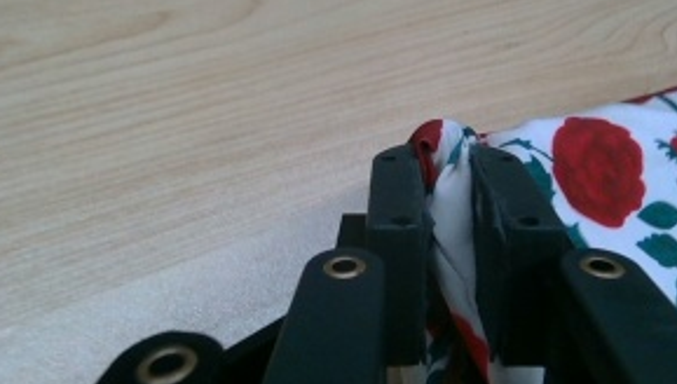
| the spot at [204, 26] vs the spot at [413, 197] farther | the spot at [204, 26] |
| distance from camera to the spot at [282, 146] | 6.0 inches |
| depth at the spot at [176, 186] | 5.5 inches |
